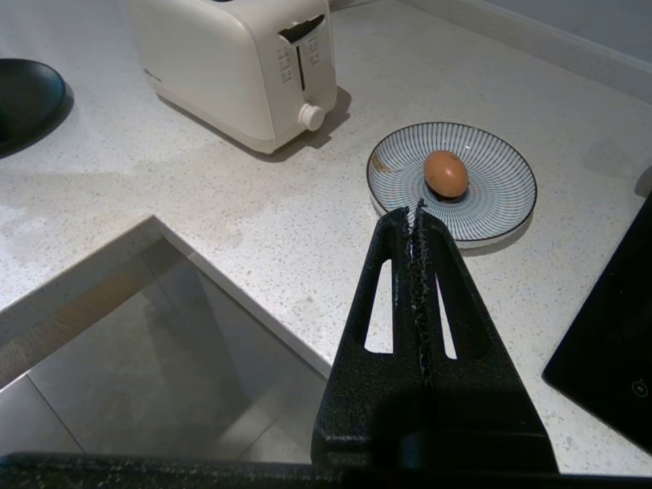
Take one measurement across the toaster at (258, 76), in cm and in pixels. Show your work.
True size ≈ 23.1 cm
Edge pixels: (147, 76), (335, 76)
Apparent size = 335 − 147 = 188 px
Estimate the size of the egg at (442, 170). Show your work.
True size ≈ 5.4 cm
Edge pixels: (428, 156), (464, 192)
Apparent size = √((464 − 428)² + (192 − 156)²) = 51 px
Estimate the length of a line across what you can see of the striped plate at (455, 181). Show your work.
True size ≈ 18.4 cm
Edge pixels: (376, 147), (531, 215)
Apparent size = √((531 − 376)² + (215 − 147)²) = 169 px
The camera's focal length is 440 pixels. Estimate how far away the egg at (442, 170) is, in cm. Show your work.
Distance from the camera = focal length × true size / apparent size = 440 × 5.4 / 51 = 46.6 cm
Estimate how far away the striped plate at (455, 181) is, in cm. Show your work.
Distance from the camera = focal length × true size / apparent size = 440 × 18.4 / 169 = 47.9 cm
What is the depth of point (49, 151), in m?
0.507
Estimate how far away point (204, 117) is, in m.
0.521
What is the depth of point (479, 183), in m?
0.498
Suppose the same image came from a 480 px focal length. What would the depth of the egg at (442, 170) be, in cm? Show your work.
Distance from the camera = focal length × true size / apparent size = 480 × 5.4 / 51 = 50.8 cm
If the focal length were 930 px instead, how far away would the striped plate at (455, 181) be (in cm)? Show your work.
Distance from the camera = focal length × true size / apparent size = 930 × 18.4 / 169 = 101.3 cm
